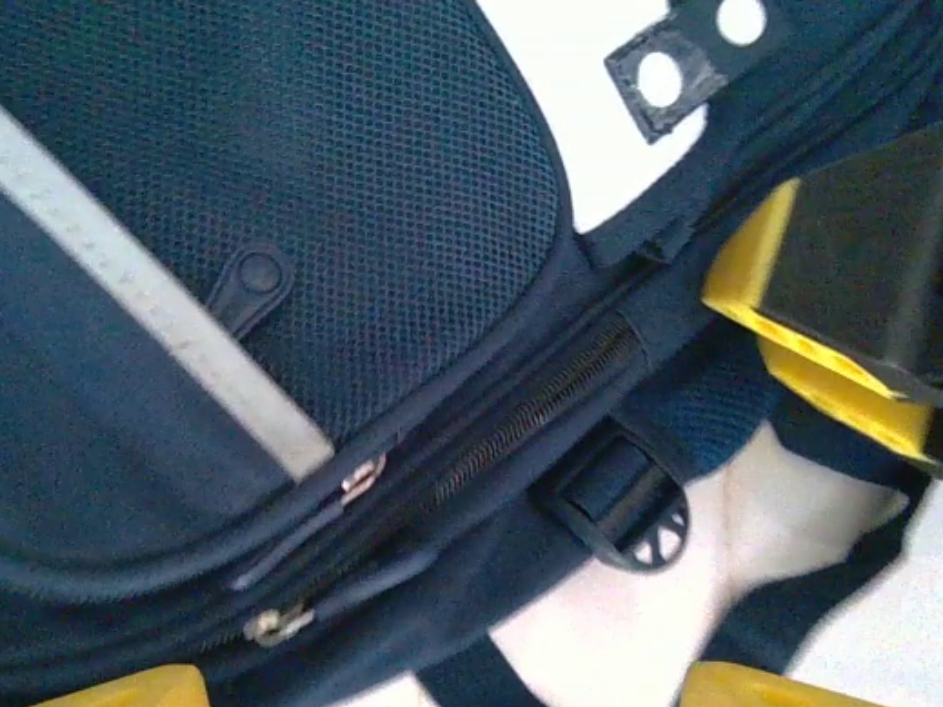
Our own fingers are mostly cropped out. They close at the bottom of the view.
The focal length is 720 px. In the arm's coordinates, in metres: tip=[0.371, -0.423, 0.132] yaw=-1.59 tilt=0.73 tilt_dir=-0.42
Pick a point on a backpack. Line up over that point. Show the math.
Backpack: pixel (128, 353)
Spot straight below the gripper: (339, 644)
Error right in the picture ≈ -0.045 m
Error up in the picture ≈ 0.054 m
Picture right, in the arm's axes = (cos(yaw), sin(yaw)) = (cos(-1.59), sin(-1.59)) = (-0.019, -1.000)
Picture up, in the arm's axes = (-sin(yaw), cos(yaw)) = (1.000, -0.019)
Move = error right · picture right + error up · picture up = -0.045 · (-0.019, -1.000) + 0.054 · (1.000, -0.019) = (0.055, 0.044) m
New position = tip + move = (0.371, -0.423) + (0.055, 0.044) = (0.426, -0.379) m
Length of the move = √(0.055² + 0.044²) = 0.070 m
Lined up to begin with (within 0.02 m)? 0.070 ≥ 0.02, so no
